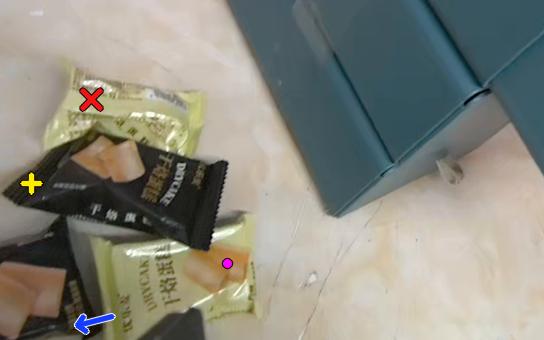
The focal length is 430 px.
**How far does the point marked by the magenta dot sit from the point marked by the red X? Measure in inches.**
4

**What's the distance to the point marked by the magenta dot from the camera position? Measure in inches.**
10

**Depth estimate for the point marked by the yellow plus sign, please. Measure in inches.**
10

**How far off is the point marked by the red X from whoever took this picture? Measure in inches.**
10

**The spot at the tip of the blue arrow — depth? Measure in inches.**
9

